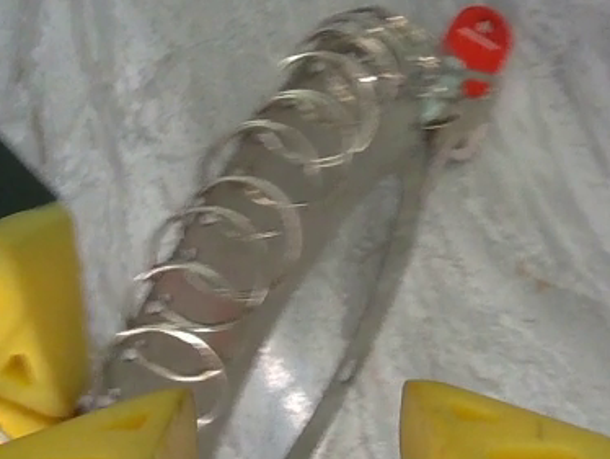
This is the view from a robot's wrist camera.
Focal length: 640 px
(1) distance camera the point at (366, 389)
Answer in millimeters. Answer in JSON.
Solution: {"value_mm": 218}
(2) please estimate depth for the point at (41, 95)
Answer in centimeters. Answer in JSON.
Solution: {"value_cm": 29.1}
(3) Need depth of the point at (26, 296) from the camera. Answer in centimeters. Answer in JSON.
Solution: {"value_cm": 10.6}
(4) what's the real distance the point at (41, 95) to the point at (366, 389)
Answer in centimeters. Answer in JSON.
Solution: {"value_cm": 19.8}
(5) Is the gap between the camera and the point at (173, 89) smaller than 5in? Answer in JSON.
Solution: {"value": false}
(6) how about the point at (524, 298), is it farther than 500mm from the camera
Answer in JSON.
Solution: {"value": false}
